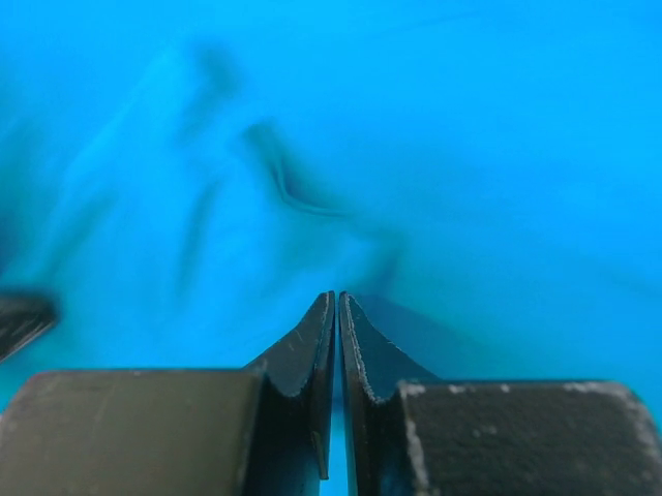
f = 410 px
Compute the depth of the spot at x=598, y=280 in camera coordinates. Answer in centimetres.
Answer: About 13.7 cm
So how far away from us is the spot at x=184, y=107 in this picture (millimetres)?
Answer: About 176 mm
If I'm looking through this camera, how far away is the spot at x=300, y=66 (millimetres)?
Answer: About 158 mm
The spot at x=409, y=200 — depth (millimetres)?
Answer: About 153 mm
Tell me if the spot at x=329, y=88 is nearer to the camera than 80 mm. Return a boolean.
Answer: False
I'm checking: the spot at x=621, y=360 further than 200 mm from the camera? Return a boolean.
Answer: False
